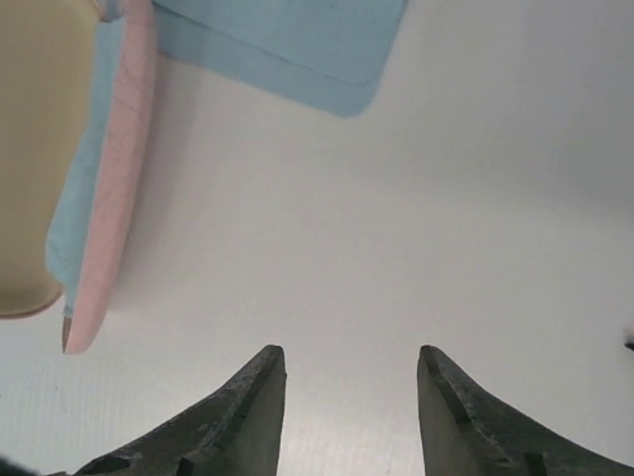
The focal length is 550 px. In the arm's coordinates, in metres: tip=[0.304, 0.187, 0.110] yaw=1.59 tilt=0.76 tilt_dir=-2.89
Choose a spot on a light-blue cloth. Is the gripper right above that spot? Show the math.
Light-blue cloth: pixel (68, 231)
Where the gripper would land: (400, 295)
Gap right in the picture ≈ -0.166 m
Gap up in the picture ≈ 0.028 m
Picture right, in the arm's axes = (cos(yaw), sin(yaw)) = (cos(1.59), sin(1.59)) = (-0.019, 1.000)
Picture up, in the arm's axes = (-sin(yaw), cos(yaw)) = (-1.000, -0.019)
Move = gap right × picture right + gap up × picture up = -0.166 × (-0.019, 1.000) + 0.028 × (-1.000, -0.019) = (-0.025, -0.167) m
Goal = tip + move = (0.304, 0.187) + (-0.025, -0.167) = (0.279, 0.020) m
Distance to move = √((-0.025)² + (-0.167)²) = 0.169 m
Lined up (within 0.02 m)? 0.169 ≥ 0.02, so no
